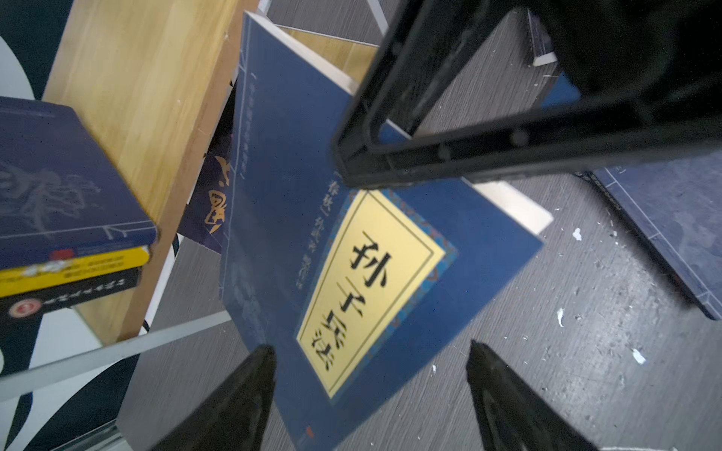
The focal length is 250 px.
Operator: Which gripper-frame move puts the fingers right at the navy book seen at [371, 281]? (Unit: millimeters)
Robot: Right 1 mm / up 25 mm / forward 12 mm
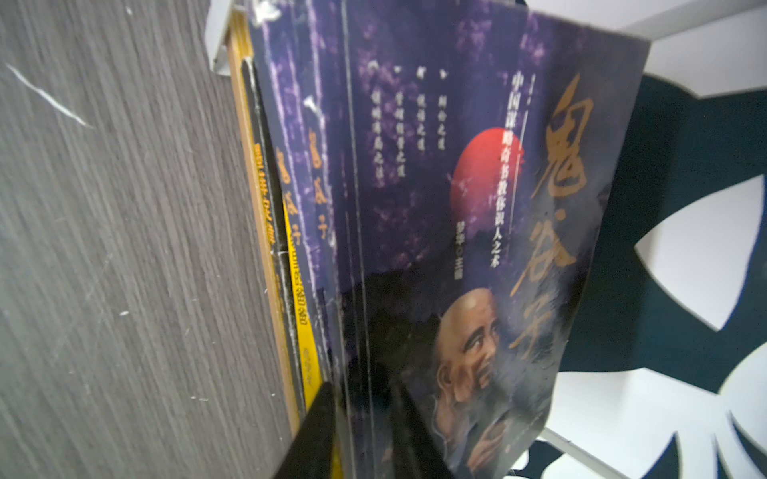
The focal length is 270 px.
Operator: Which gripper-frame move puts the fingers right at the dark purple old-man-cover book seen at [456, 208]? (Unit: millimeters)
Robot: Right 26 mm / up 60 mm / forward 16 mm
